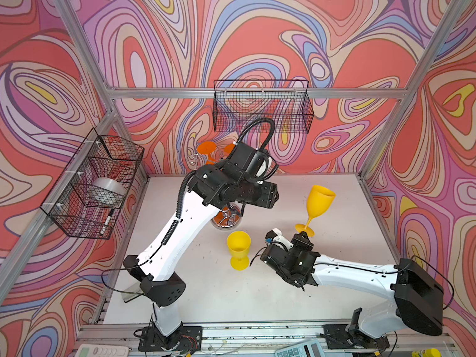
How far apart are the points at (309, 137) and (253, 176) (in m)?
0.73
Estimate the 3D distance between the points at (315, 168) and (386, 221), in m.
0.43
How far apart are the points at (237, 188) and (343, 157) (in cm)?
95.3
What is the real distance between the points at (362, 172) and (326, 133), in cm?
35.4
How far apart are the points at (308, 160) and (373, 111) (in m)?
0.36
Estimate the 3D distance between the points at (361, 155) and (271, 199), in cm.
85.3
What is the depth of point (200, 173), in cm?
44.6
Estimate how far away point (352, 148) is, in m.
1.17
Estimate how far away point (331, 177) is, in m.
1.25
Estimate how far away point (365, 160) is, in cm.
122.5
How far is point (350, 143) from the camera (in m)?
1.15
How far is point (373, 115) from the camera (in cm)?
102.7
